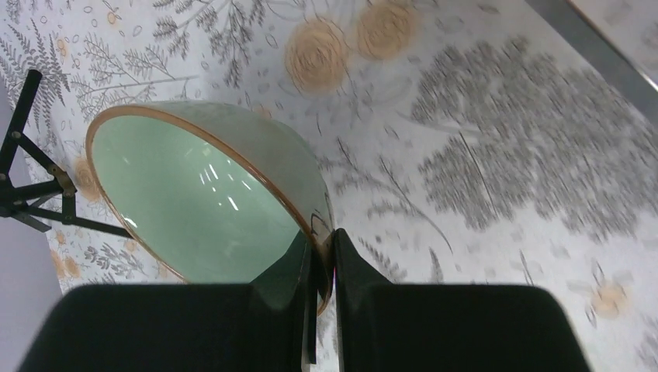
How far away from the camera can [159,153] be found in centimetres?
15.5

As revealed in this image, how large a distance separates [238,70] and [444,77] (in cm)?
12.6

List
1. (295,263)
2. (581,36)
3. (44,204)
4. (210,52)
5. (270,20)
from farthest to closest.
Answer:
(44,204)
(210,52)
(270,20)
(581,36)
(295,263)

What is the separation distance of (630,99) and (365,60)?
0.114 m

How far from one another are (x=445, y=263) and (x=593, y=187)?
0.077 m

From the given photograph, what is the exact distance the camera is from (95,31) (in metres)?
0.263

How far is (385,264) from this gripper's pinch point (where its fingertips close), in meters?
0.069

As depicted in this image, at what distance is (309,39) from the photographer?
0.185 metres

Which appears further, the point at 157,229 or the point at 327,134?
the point at 327,134

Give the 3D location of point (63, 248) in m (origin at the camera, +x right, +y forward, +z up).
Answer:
(-0.319, 0.393, -0.070)

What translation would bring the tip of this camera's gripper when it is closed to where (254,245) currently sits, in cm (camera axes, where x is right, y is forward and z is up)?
(-3.8, 2.8, -1.1)

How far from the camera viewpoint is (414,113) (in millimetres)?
170

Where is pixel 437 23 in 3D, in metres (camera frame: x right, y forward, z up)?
(0.050, 0.154, 0.077)

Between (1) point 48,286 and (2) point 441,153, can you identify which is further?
(1) point 48,286

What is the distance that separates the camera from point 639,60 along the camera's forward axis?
0.127 meters

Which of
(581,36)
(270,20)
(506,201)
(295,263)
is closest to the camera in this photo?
(295,263)

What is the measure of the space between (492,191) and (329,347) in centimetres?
15.9

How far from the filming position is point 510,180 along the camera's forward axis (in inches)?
6.23

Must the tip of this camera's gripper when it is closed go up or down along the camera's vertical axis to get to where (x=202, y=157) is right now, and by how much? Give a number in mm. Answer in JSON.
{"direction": "up", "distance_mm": 35}

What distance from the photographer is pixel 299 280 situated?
0.280ft

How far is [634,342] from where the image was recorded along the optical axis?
15.4 centimetres

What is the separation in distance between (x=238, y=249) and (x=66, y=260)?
0.352 metres

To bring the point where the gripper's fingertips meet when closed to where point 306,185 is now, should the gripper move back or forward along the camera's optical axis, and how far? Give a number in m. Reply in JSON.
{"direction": "back", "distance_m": 0.023}

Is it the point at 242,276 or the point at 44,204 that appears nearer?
the point at 242,276

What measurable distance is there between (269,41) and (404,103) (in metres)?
0.089

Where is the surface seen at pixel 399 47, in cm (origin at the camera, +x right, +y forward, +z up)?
(3.4, 16.5, 7.1)

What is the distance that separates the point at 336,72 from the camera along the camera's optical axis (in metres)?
0.183
